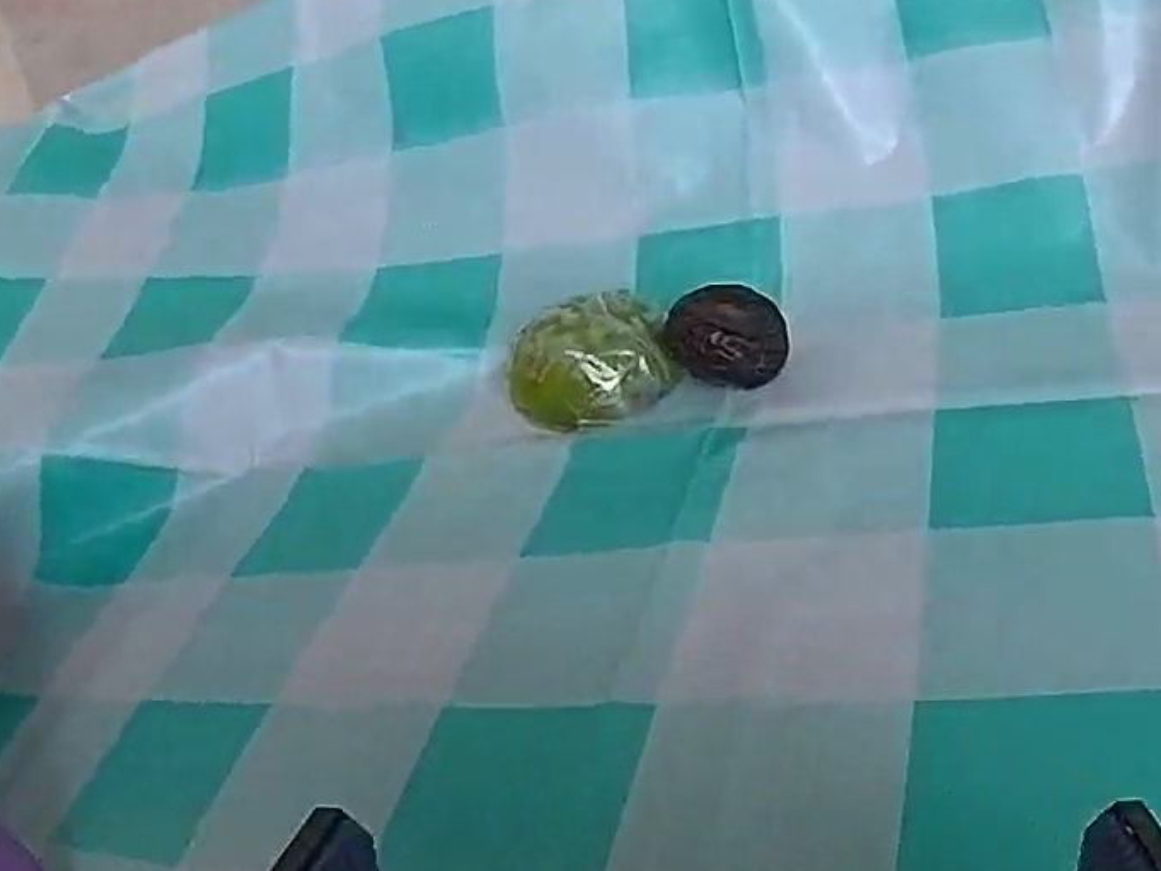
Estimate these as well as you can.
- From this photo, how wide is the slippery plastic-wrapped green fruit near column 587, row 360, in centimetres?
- 5.4 centimetres
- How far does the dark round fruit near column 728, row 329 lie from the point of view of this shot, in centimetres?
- 32.2 centimetres
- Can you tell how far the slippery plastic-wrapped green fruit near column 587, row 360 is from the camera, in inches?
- 13.0 inches
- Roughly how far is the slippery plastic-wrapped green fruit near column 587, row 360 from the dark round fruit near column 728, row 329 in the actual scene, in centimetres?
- 4.7 centimetres
